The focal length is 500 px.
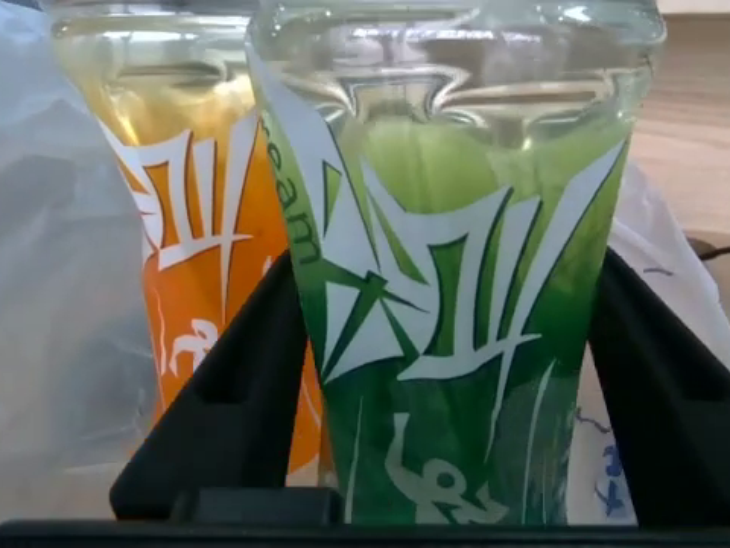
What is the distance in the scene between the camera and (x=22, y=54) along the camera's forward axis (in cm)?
15.7

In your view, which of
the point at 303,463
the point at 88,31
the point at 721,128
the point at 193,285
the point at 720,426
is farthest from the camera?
the point at 721,128

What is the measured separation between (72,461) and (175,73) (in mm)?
151

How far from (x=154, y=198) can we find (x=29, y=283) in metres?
0.094

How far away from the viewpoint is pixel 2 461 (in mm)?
180

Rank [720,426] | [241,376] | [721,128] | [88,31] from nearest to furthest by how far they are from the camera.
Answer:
[720,426]
[241,376]
[88,31]
[721,128]

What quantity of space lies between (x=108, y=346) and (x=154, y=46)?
13.6 cm

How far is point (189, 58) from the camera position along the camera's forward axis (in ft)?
0.377

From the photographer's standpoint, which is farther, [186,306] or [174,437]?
[186,306]

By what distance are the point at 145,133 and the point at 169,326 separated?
0.057 metres

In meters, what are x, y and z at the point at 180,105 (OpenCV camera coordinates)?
(-0.042, -0.039, 0.118)

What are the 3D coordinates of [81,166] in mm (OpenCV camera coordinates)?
(-102, -39, 188)

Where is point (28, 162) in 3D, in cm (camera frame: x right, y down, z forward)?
(-11.3, -3.8, 17.7)

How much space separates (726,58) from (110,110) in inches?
15.58

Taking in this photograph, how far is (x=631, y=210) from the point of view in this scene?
189mm

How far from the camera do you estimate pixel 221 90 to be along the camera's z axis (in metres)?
0.119

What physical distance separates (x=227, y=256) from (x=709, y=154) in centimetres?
38.8

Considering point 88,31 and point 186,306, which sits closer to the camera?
point 88,31

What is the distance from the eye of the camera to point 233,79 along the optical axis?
11.9 centimetres

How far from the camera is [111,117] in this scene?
0.122 meters

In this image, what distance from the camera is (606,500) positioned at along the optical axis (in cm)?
16.6

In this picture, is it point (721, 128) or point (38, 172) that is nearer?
point (38, 172)

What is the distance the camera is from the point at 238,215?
5.26 inches
